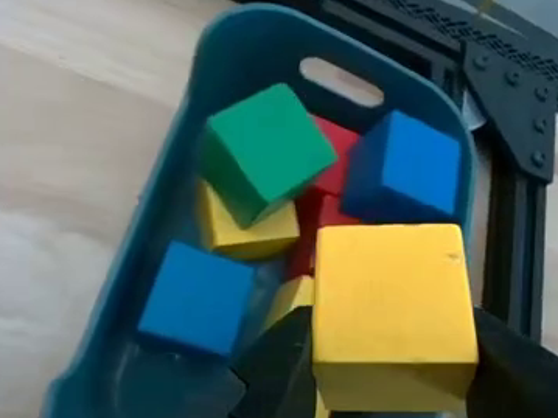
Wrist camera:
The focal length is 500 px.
The yellow block at (394,323) — how wide is it in reality?
Options: 1.9 inches | 1.2 inches
1.2 inches
Compute the depth of the teal bin at (131,390) in camera coordinates.
Options: 14.1 inches | 6.5 inches
6.5 inches
How far apart are the green block at (266,145) and the yellow block at (394,323) in real space, point to point?
Options: 3.0 inches | 9.1 inches | 15.9 inches | 5.2 inches
3.0 inches
